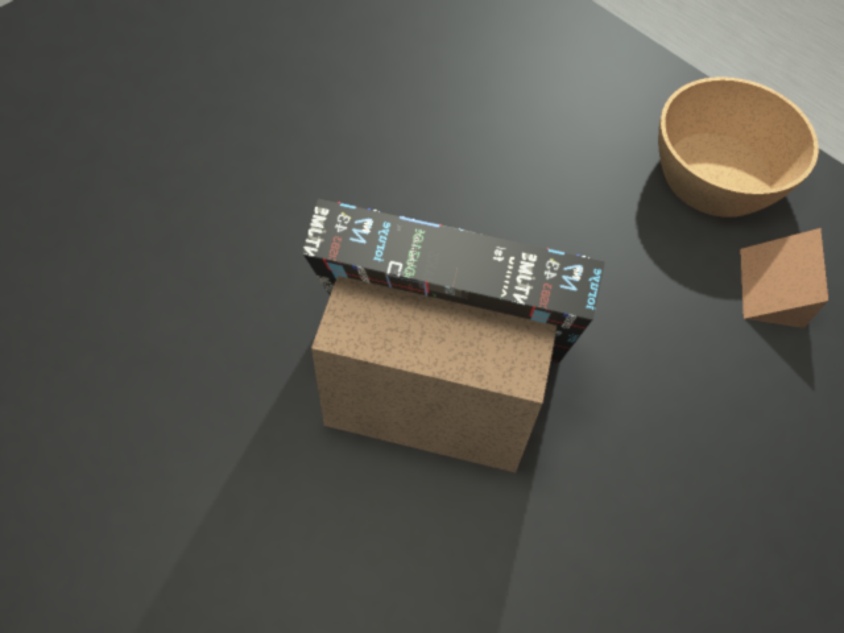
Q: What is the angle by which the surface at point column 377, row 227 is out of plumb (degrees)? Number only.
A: 71
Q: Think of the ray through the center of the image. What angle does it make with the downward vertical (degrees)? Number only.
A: 31
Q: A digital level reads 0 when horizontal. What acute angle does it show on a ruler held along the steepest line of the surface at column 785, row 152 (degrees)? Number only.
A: 69
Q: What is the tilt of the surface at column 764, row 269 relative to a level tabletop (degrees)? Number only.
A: 41
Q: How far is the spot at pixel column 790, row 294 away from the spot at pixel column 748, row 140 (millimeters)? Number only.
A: 171
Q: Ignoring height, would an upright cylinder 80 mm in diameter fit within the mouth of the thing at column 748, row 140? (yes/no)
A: yes
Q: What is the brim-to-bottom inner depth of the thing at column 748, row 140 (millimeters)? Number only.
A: 48
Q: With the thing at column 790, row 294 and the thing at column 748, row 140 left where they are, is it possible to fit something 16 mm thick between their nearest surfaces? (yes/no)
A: yes
